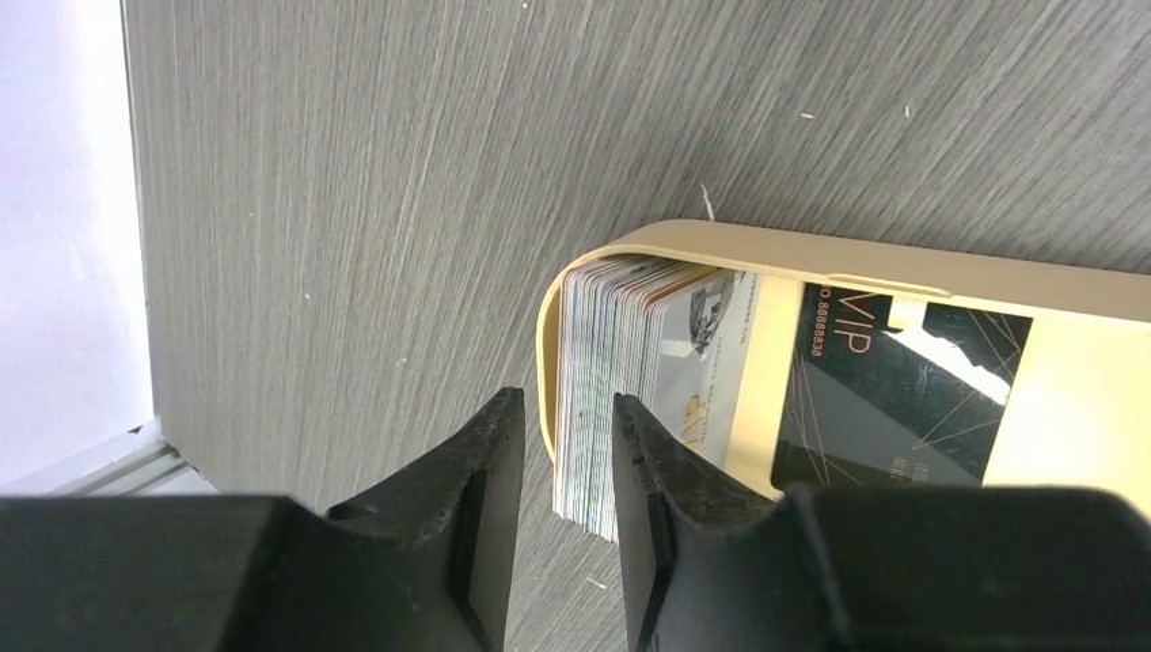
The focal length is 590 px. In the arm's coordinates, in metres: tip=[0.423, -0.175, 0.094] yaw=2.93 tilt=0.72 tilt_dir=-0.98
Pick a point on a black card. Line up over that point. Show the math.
Black card: pixel (897, 393)
Where the gripper would land: (590, 381)
Error right in the picture ≈ 0.072 m
Error up in the picture ≈ -0.010 m
Picture right, in the arm's axes = (cos(yaw), sin(yaw)) = (cos(2.93), sin(2.93)) = (-0.978, 0.210)
Picture up, in the arm's axes = (-sin(yaw), cos(yaw)) = (-0.210, -0.978)
Move = error right * picture right + error up * picture up = 0.072 * (-0.978, 0.210) + (-0.010) * (-0.210, -0.978) = (-0.068, 0.025) m
New position = tip + move = (0.423, -0.175) + (-0.068, 0.025) = (0.355, -0.150) m
Length of the move = sqrt((-0.068)^2 + 0.025^2) = 0.072 m
Already lined up (within 0.02 m)? 0.072 >= 0.02, so no
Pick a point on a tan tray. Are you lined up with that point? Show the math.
Tan tray: pixel (1072, 440)
Where the gripper would land: (590, 381)
Error right in the picture ≈ 0.114 m
Error up in the picture ≈ -0.013 m
Picture right, in the arm's axes = (cos(yaw), sin(yaw)) = (cos(2.93), sin(2.93)) = (-0.978, 0.210)
Picture up, in the arm's axes = (-sin(yaw), cos(yaw)) = (-0.210, -0.978)
Move = error right * picture right + error up * picture up = 0.114 * (-0.978, 0.210) + (-0.013) * (-0.210, -0.978) = (-0.109, 0.037) m
New position = tip + move = (0.423, -0.175) + (-0.109, 0.037) = (0.314, -0.138) m
Length of the move = sqrt((-0.109)^2 + 0.037^2) = 0.115 m
Lined up (within 0.02 m)? 0.115 >= 0.02, so no
